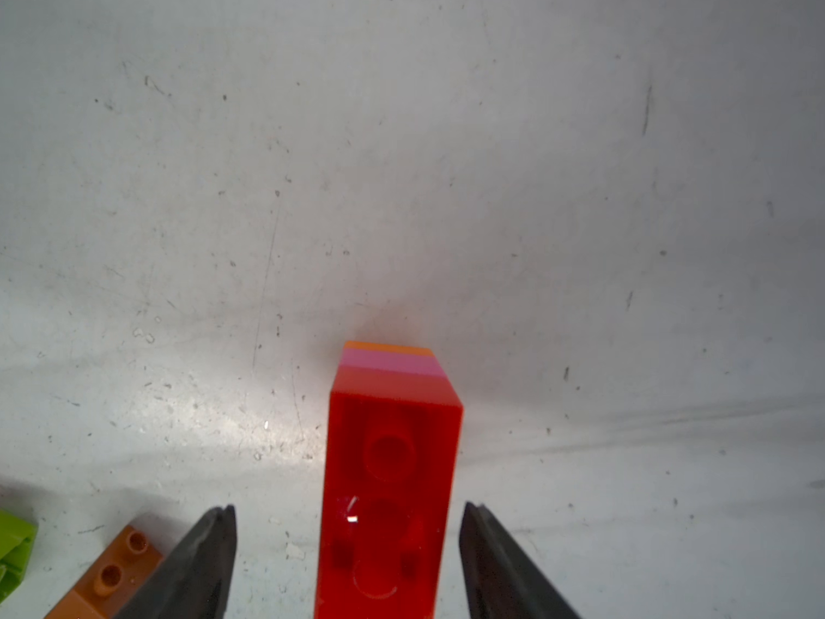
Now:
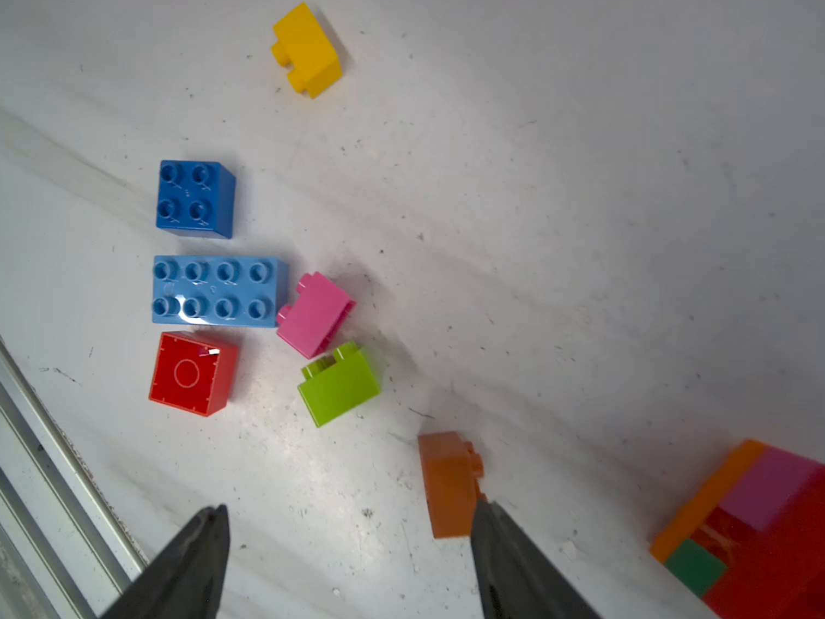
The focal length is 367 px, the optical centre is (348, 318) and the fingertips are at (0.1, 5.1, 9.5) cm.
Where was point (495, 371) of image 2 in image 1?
[117, 447]
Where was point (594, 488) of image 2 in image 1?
[273, 485]
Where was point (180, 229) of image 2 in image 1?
out of view
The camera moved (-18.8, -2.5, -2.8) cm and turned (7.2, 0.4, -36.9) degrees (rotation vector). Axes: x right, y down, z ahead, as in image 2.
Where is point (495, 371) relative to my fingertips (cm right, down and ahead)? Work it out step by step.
In image 1: (117, 447)
Lens distortion: small
With the camera's turn undone = (117, 447) rotated by (-7.2, -0.4, 36.9) degrees = (61, 324)
Parallax in x = 61 - 495 = -434 px
Pixels from centre = 61 - 348 = -287 px
Depth = (focal length * move right - pixels from centre * move ahead) / parallax = (367 * (-18.8) - (-287) * (-2.8)) / (-434) = (-6899.6 - 803.6) / (-434) = -7703.2 / (-434) = 17.7 cm
Right of the camera ≈ 7.1 cm
Down from the camera ≈ 2.4 cm
From the fingertips = (right, down, depth) - fingertips = (7.1, 2.4, 17.7) - (0.1, 5.1, 9.5) = (7.0, -2.7, 8.2) cm
Between the fingers? no
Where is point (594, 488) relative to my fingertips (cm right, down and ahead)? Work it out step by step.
In image 1: (273, 485)
Lens distortion: small
With the camera's turn undone = (273, 485) rotated by (-7.2, -0.4, 36.9) degrees = (161, 455)
Parallax in x = 161 - 594 = -433 px
Pixels from centre = 161 - 348 = -187 px
Depth = (focal length * move right - pixels from centre * move ahead) / parallax = (367 * (-18.8) - (-187) * (-2.8)) / (-433) = (-6899.6 - 523.6) / (-433) = -7423.2 / (-433) = 17.1 cm
Right of the camera ≈ 11.5 cm
Down from the camera ≈ 7.4 cm
From the fingertips = (right, down, depth) - fingertips = (11.5, 7.4, 17.1) - (0.1, 5.1, 9.5) = (11.4, 2.3, 7.6) cm
Between the fingers? no
